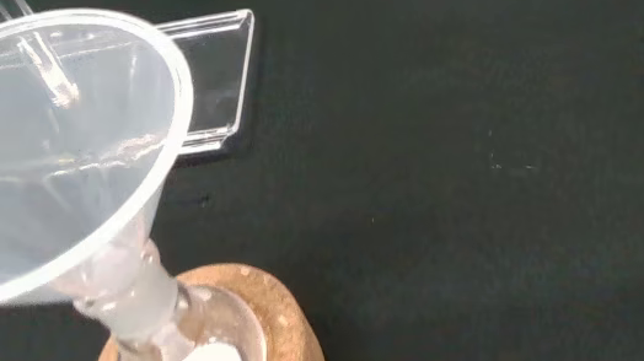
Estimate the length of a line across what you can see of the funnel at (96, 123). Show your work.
Real size ≈ 7.9 cm
Endpoints: (96, 11), (96, 298)
Size in pixels = 298 − 11 = 287 px
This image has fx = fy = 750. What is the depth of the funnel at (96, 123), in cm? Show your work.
Depth = focal length × real size / size in pixels = 750 × 7.9 / 287 = 20.6 cm
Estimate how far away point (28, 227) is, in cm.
21.8
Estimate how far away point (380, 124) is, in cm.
36.8
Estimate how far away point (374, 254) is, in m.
0.318
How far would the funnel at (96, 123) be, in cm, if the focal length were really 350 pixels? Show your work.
Depth = focal length × real size / size in pixels = 350 × 7.9 / 287 = 9.6 cm
